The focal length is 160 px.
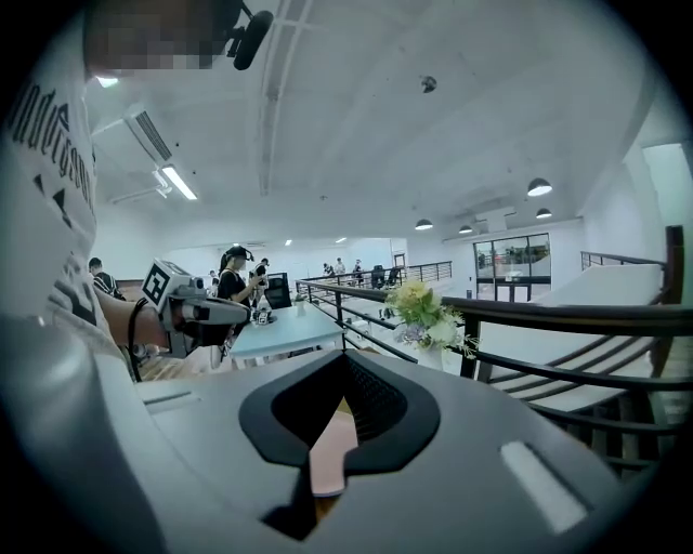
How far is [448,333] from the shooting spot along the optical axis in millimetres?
341

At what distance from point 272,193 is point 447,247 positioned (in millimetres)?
6979

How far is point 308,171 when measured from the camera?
135.01 inches

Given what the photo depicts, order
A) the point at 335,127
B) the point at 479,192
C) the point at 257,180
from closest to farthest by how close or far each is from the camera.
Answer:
the point at 335,127
the point at 257,180
the point at 479,192

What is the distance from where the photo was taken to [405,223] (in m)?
5.41

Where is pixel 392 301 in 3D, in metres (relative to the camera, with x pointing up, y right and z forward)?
(-0.094, 0.129, 0.460)

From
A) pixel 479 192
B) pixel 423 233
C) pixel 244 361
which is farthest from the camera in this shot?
pixel 423 233

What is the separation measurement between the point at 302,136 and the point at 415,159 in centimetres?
247.1

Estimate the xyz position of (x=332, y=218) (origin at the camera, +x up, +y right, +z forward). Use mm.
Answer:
(1480, -443, 4583)

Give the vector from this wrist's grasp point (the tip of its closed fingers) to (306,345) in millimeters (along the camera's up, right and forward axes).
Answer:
(-482, -280, 947)

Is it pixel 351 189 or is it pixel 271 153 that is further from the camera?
pixel 351 189

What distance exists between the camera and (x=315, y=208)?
4349 mm

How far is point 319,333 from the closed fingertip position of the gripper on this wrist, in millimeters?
1131

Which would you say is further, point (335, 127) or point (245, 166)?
point (245, 166)

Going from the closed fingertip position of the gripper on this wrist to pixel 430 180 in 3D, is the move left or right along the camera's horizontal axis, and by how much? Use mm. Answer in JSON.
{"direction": "right", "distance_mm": 2278}

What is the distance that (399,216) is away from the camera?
17.266ft

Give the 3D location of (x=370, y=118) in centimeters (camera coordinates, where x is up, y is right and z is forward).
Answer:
(248.0, 37.1, 209.9)

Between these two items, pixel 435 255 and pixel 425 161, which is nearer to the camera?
pixel 425 161

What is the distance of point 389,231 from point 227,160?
4763 mm

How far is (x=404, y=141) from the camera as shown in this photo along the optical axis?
103.29 inches

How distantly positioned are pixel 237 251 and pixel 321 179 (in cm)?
323.2

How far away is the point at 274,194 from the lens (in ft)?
12.73

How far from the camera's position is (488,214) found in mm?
4481

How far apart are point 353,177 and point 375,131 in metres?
1.56

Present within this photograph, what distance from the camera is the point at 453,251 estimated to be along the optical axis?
6.46m

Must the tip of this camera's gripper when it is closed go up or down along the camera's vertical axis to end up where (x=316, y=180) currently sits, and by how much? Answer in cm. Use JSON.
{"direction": "up", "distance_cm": 234.8}

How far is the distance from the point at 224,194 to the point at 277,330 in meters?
4.07
